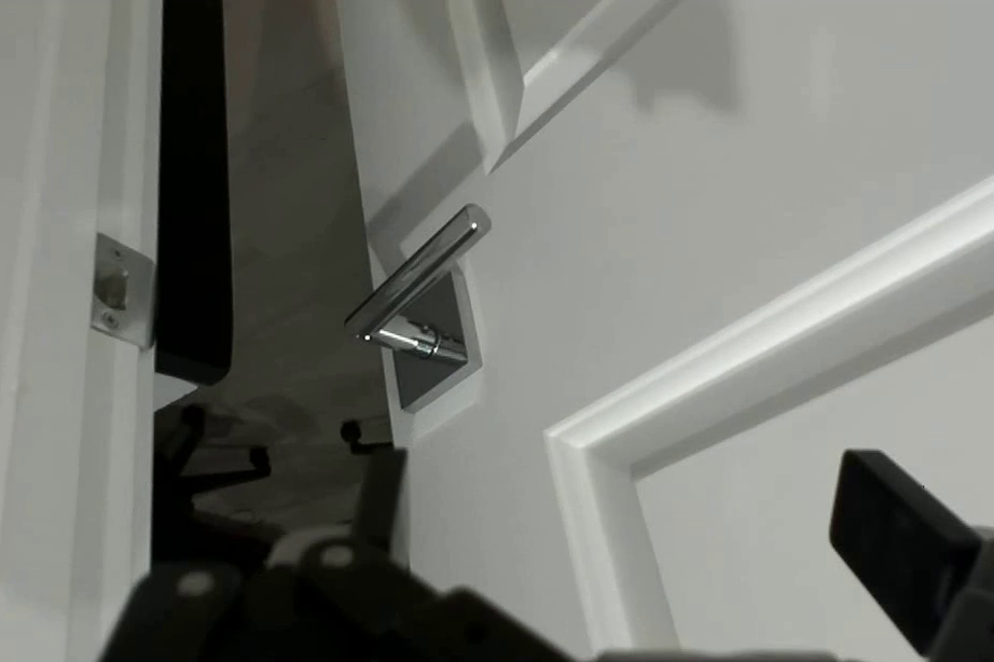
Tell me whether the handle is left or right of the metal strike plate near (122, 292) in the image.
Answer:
right
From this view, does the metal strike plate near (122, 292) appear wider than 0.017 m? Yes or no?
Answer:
Yes.
